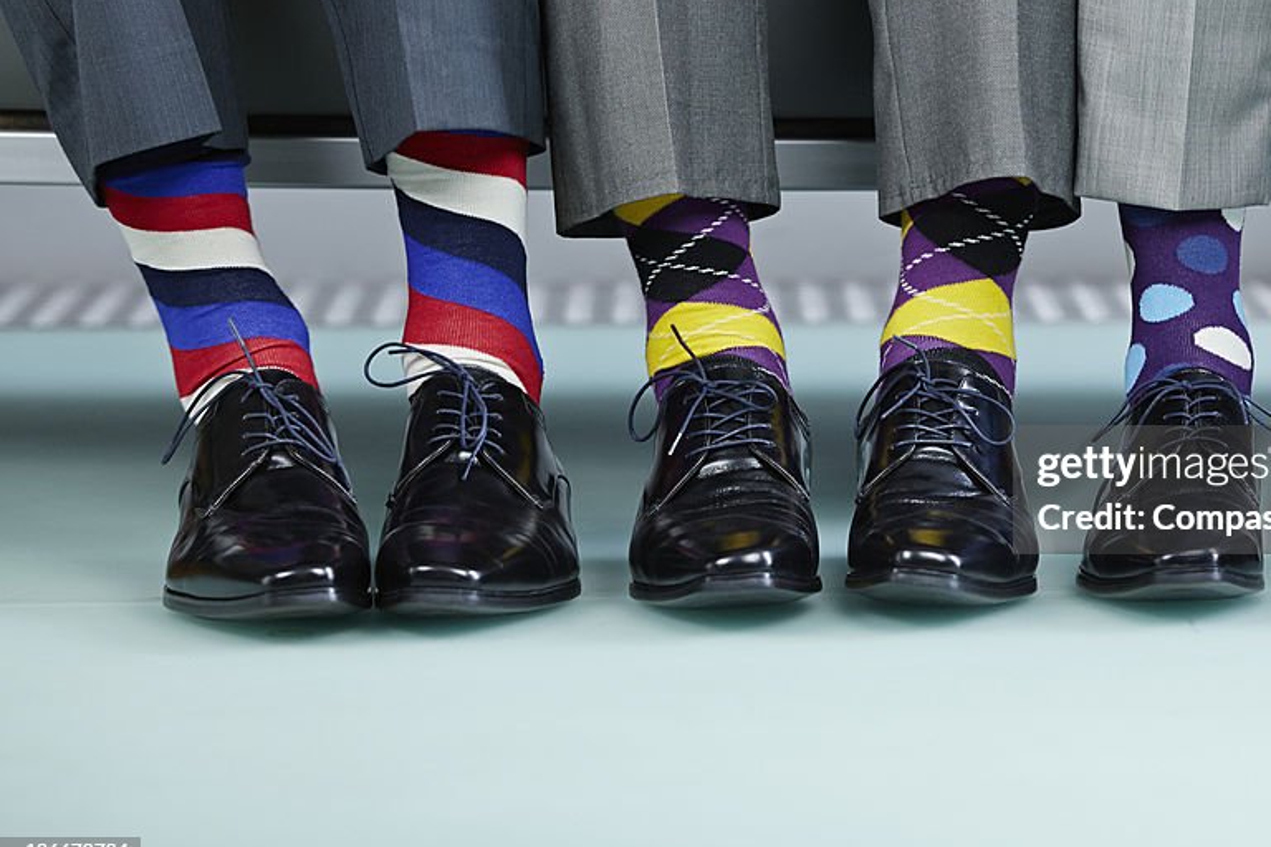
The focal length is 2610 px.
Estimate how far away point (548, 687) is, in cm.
125.0
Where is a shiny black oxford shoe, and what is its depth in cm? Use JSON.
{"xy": [477, 503], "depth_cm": 131.7}
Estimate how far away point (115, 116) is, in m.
1.358
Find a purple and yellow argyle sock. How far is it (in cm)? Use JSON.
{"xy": [962, 273], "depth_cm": 142.9}
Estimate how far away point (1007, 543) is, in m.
1.328
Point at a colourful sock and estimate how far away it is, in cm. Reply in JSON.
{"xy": [469, 252], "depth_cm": 140.4}
